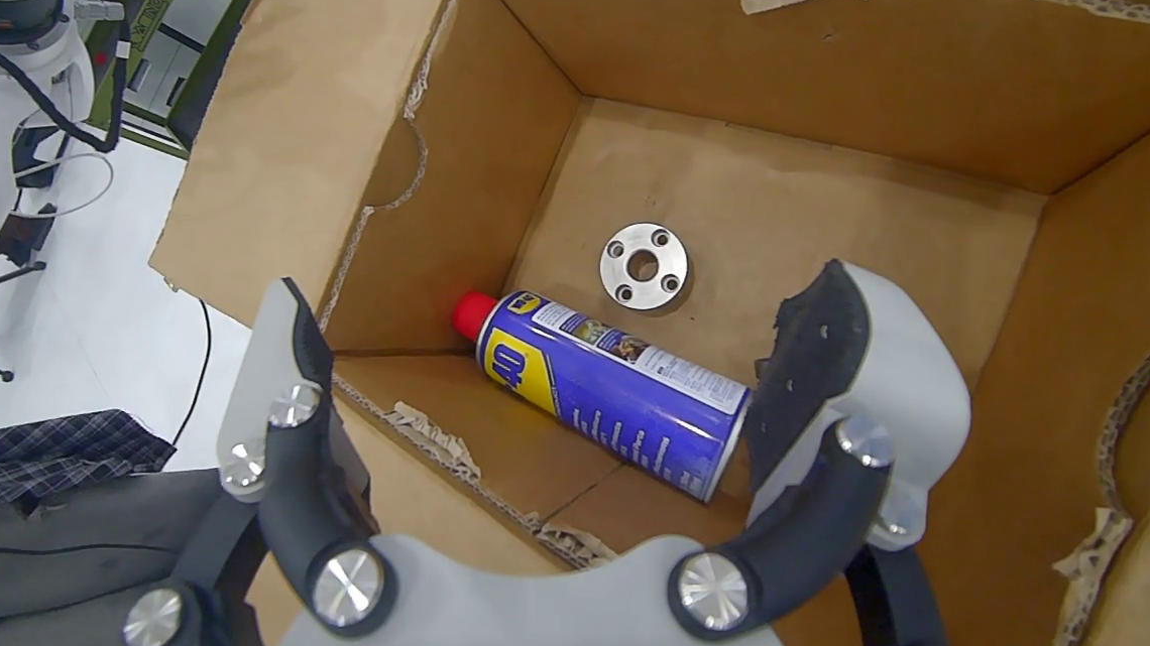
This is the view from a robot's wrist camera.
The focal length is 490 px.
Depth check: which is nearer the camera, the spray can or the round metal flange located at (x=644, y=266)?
The spray can
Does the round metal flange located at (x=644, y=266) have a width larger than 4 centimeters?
Yes
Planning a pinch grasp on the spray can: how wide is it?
6.2 centimeters
